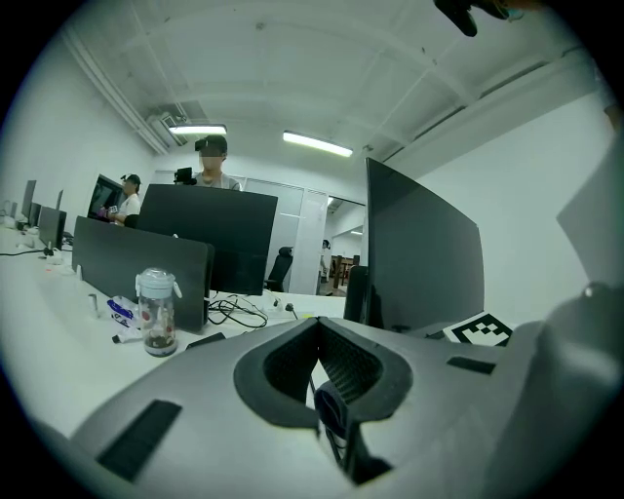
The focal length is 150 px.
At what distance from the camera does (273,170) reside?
2743mm

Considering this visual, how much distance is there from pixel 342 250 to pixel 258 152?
4202 millimetres

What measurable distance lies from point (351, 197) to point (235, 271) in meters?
3.053

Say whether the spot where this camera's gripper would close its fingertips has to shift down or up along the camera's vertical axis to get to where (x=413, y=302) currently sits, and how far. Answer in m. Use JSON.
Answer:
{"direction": "down", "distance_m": 0.051}

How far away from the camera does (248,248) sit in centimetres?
48.2

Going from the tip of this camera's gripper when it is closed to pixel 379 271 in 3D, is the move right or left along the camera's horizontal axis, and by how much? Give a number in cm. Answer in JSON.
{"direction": "right", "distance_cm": 9.4}

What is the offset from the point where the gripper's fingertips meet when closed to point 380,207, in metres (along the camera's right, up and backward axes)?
(0.107, 0.121, -0.130)

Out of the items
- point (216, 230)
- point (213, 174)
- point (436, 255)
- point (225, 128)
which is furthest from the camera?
point (225, 128)

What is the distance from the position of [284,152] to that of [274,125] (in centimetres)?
67.8

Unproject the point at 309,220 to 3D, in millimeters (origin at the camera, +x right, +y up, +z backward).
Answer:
(-101, 489, -2822)

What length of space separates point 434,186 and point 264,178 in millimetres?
2958

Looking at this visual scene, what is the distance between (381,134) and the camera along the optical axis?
98.86 inches

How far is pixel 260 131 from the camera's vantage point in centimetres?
269.3

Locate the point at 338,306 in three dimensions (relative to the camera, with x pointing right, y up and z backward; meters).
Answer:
(0.138, -0.350, -0.804)

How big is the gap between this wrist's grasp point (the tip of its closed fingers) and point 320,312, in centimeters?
61.0

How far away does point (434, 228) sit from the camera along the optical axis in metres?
0.285

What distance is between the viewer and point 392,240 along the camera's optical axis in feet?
0.772

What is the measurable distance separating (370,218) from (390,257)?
7.3cm

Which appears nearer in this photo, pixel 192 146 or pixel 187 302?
pixel 187 302

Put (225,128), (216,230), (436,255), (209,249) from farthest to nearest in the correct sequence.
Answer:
1. (225,128)
2. (216,230)
3. (209,249)
4. (436,255)

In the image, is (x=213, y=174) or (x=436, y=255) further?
(x=213, y=174)

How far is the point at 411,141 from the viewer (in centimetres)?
229.4

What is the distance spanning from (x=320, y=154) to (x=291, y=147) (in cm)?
66.5

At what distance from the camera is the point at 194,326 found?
0.299m

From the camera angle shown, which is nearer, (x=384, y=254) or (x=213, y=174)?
(x=384, y=254)

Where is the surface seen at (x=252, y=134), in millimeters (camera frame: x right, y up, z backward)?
(-1388, 2459, -2652)

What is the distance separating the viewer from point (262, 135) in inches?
106.53
